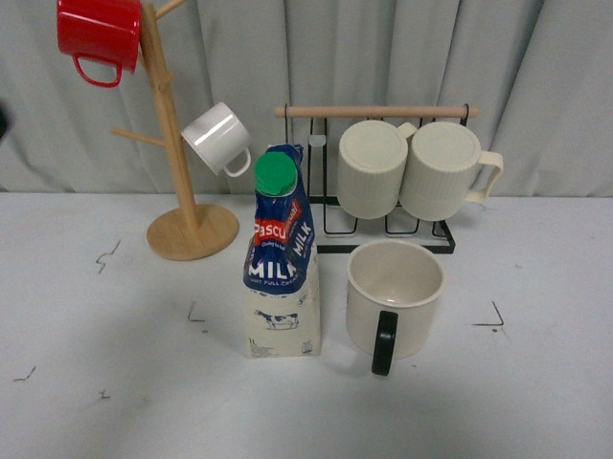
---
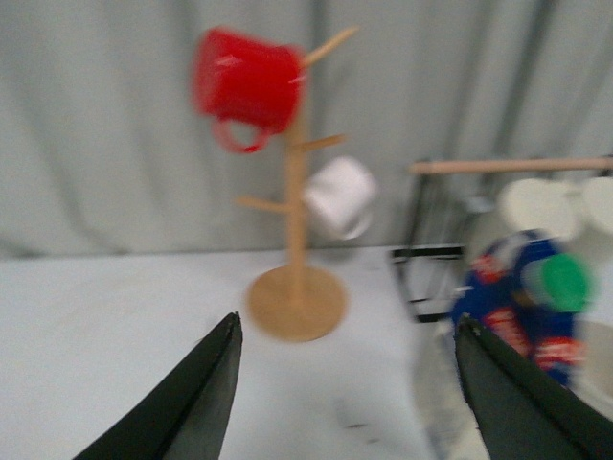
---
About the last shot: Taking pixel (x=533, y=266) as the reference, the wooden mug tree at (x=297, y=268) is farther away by 20.5cm.
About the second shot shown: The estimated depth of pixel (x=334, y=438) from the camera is 34.7cm.
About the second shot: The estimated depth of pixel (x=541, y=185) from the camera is 41.0cm.
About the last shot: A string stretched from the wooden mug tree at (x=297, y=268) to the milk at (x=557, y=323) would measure 27.0cm.
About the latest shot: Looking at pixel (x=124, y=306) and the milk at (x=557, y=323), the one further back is pixel (x=124, y=306).
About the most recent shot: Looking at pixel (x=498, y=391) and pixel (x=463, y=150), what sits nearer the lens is pixel (x=498, y=391).
